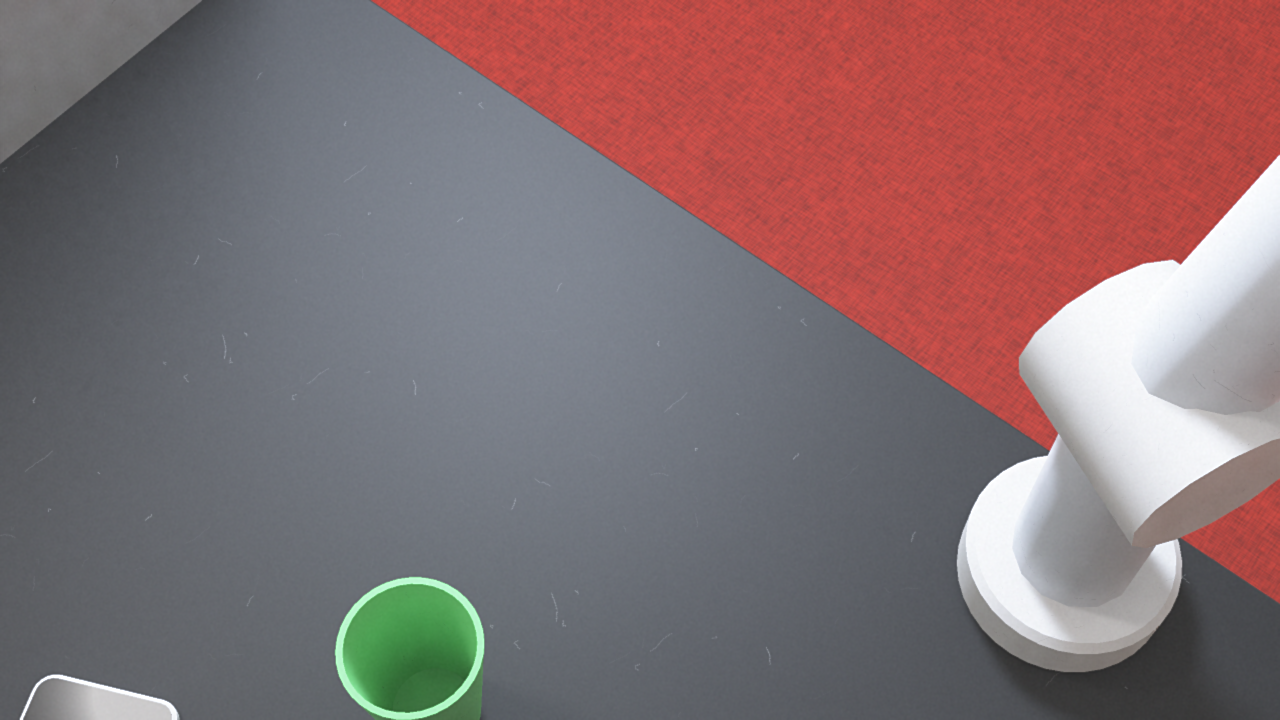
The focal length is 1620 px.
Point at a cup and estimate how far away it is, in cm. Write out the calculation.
Pixel: (413, 652)
Opposite edges: (336, 649), (483, 649)
Apparent span = 483 − 336 = 147 px
Real span ≈ 6.7 cm
Distance from the camera = focal length × real span ÷ apparent span = 1620 × 6.7 ÷ 147 = 73.8 cm
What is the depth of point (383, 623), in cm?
75.2
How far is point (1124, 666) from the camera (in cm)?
80.8
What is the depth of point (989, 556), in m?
0.80
